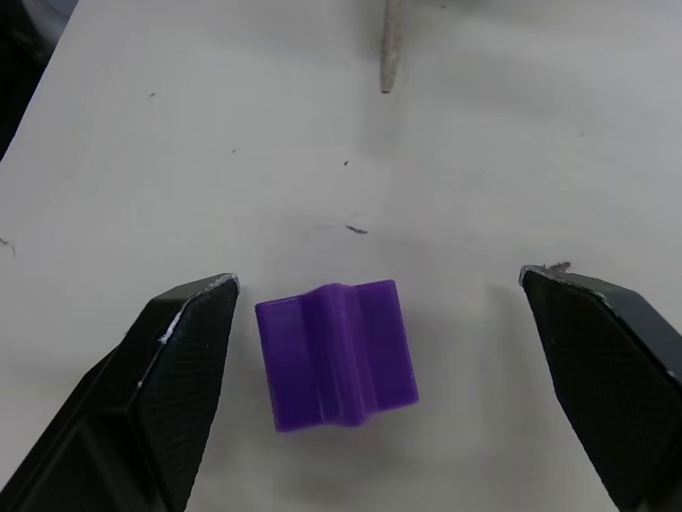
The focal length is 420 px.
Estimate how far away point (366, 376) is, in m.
0.087
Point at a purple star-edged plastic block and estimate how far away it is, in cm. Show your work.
Pixel: (333, 340)
Edge pixels: (265, 368), (407, 343)
Span in pixels = √((407 - 265)² + (368 - 343)²) = 144 px
True span ≈ 3.1 cm
Depth = focal length · true span / span in pixels = 420 · 3.1 / 144 = 9.0 cm
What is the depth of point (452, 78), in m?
0.132
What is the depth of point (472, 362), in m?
0.106
